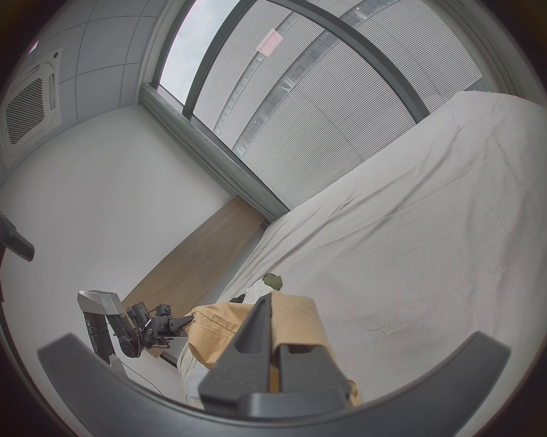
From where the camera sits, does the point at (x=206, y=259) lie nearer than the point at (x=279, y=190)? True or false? True.
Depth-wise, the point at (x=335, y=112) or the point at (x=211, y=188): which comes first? The point at (x=335, y=112).
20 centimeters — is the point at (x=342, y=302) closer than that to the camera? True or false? False.
